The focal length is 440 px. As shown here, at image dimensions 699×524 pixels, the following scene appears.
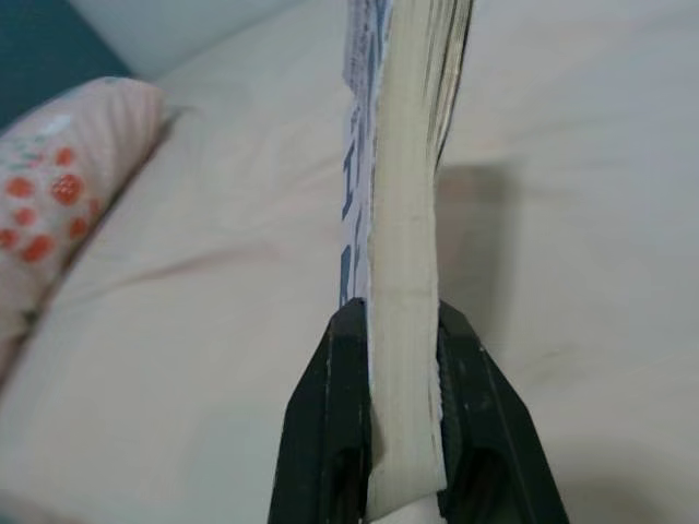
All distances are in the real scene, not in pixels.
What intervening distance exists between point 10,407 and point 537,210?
0.476m

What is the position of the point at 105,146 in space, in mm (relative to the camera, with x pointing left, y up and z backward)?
(348, 157, -624)

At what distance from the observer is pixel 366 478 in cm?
6.6

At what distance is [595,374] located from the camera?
0.579ft

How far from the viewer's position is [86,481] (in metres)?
0.291

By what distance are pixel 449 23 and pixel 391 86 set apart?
1.9cm

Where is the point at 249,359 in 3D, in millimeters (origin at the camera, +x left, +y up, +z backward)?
(65, -67, -287)

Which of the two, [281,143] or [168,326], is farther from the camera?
[281,143]

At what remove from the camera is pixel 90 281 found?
19.65 inches

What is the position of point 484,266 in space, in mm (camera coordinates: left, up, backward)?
(-73, -5, -239)

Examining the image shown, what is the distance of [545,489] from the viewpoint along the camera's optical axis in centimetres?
6.0

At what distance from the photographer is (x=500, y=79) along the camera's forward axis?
1.136 feet

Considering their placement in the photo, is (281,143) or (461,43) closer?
(461,43)

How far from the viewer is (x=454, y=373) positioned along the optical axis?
7.4cm

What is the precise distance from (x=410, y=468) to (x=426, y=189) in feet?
0.171

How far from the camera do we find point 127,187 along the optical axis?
2.159 ft

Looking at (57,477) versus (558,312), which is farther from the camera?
(57,477)

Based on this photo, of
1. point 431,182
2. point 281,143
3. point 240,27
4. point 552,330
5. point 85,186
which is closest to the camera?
point 431,182

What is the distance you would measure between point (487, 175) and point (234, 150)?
0.349 metres

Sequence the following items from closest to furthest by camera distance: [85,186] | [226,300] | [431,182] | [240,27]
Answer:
1. [431,182]
2. [226,300]
3. [85,186]
4. [240,27]

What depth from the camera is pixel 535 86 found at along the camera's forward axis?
1.043 feet

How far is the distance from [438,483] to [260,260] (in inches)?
11.91
